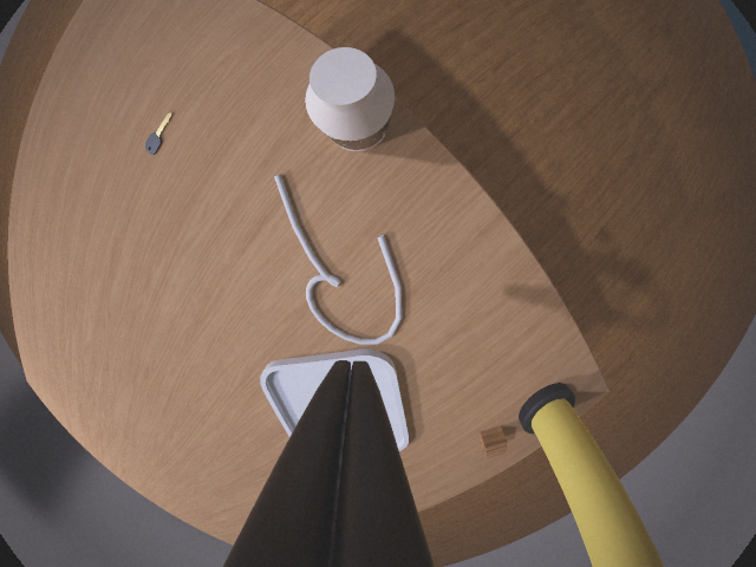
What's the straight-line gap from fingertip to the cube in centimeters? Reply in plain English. approx 32.9 centimeters
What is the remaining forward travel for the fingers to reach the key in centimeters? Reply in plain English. 14.4 centimeters more.
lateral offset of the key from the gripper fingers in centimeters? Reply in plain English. 21.7 centimeters to the left, approximately.
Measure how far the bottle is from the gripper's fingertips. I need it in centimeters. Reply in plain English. Approximately 12.0 centimeters.
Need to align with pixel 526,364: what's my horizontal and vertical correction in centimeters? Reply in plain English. That's 19.7 centimeters to the right and 12.3 centimeters down.
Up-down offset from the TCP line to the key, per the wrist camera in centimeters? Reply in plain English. Approximately 15.0 centimeters up.
